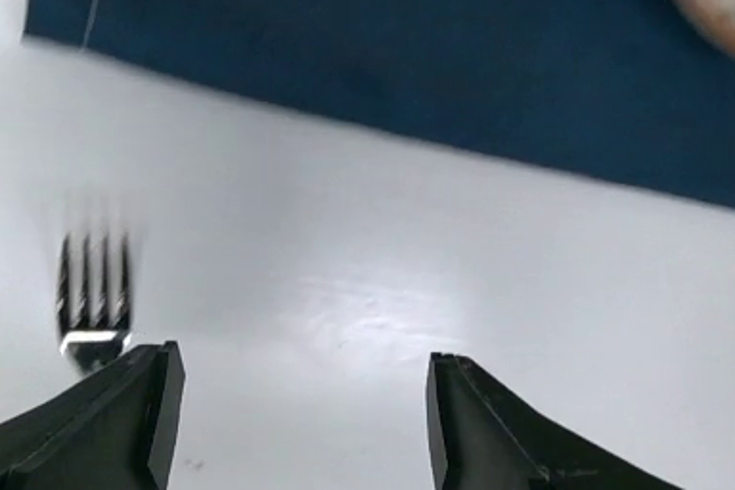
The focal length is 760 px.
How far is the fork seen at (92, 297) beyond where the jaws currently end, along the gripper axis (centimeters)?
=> 8.7
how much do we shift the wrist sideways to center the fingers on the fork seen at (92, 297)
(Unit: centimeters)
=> left 8.1
